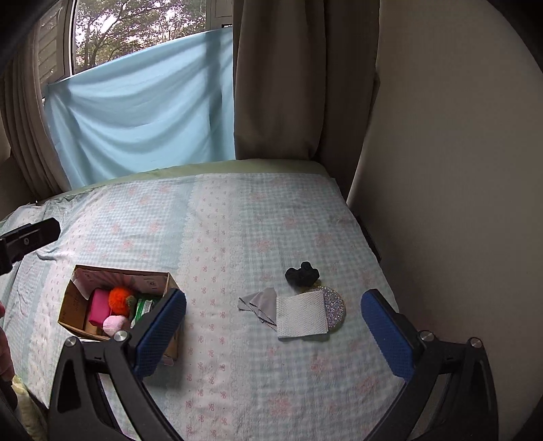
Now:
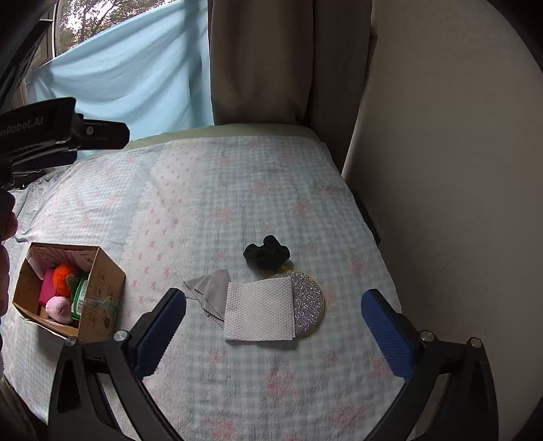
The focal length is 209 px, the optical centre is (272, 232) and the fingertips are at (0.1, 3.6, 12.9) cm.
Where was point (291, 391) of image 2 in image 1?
[328, 370]
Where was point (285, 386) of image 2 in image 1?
[324, 367]
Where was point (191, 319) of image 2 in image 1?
[249, 325]
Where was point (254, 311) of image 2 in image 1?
[298, 316]
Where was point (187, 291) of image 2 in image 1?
[243, 305]
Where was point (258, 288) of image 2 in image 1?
[299, 299]
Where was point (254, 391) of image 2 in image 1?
[302, 373]
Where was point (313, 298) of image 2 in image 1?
[337, 304]
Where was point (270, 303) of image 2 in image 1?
[309, 309]
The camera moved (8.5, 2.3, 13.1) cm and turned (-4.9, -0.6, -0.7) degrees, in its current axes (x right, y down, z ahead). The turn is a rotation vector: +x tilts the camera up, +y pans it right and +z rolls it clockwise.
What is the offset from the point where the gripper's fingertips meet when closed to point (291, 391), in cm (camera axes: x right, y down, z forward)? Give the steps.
In image 1: (328, 370)
Lens distortion: large, but it has little effect on this depth
Corrected for the turn = (328, 370) rotated by (4.9, 0.6, 0.7) degrees = (326, 347)
Disparity in y = 347 − 391 = -44 px
Pixels from centre = 347 − 232 = 115 px
Depth = (focal length × move down − pixels from centre × move ahead) / disparity = (209 × 2.3 − 115 × 13.1) / (-44) = (480.7 − 1506.5) / (-44) = -1025.8 / (-44) = 23.3 cm
Right of the camera ≈ 2.6 cm
Down from the camera ≈ 22.9 cm
From the fingertips = (right, down, depth) − fingertips = (2.6, 22.9, 23.3) − (0.1, 3.6, 12.9) = (2.5, 19.3, 10.4) cm
Between the fingers? no
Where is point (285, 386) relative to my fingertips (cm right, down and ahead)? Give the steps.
In image 1: (324, 367)
Lens distortion: large, but it has little effect on this depth
Corrected for the turn = (324, 367) rotated by (4.9, 0.6, 0.7) degrees = (322, 344)
Disparity in y = 344 − 386 = -42 px
Pixels from centre = 344 − 232 = 112 px
Depth = (focal length × move down − pixels from centre × move ahead) / disparity = (209 × 2.3 − 112 × 13.1) / (-42) = (480.7 − 1467.2) / (-42) = -986.5 / (-42) = 23.5 cm
Right of the camera ≈ 1.8 cm
Down from the camera ≈ 21.9 cm
From the fingertips = (right, down, depth) − fingertips = (1.8, 21.9, 23.5) − (0.1, 3.6, 12.9) = (1.7, 18.3, 10.6) cm
Between the fingers? no
